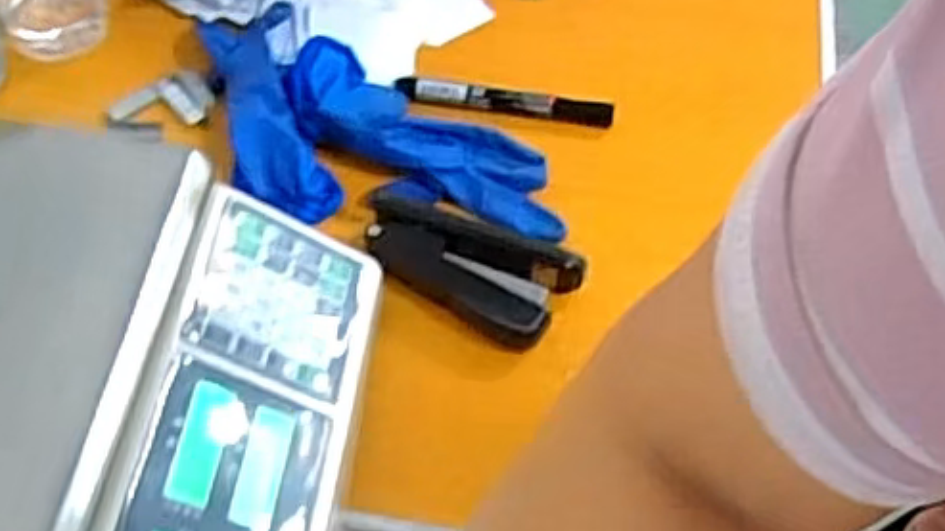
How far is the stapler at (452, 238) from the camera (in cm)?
61.1
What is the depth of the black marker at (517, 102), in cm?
72.0
